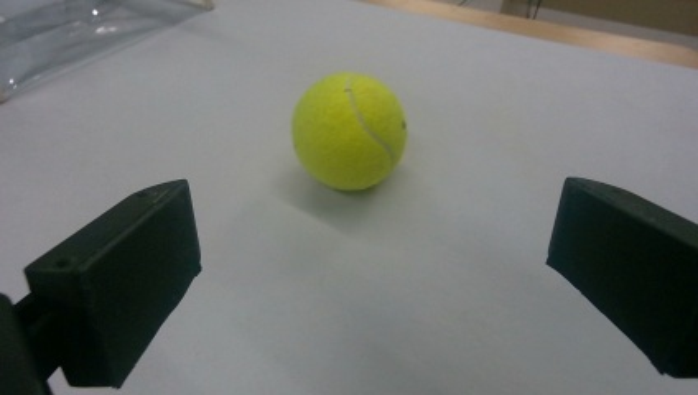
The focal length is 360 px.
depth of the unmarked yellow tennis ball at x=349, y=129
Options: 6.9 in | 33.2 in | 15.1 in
6.9 in

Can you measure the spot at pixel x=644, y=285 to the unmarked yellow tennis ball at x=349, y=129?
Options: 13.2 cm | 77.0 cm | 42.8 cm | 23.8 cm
13.2 cm

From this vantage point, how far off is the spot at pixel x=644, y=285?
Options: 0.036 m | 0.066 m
0.066 m

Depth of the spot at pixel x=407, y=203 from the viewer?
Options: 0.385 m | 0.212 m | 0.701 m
0.212 m

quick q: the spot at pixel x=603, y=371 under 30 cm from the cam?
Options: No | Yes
Yes

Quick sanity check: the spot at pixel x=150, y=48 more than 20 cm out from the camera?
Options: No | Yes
Yes

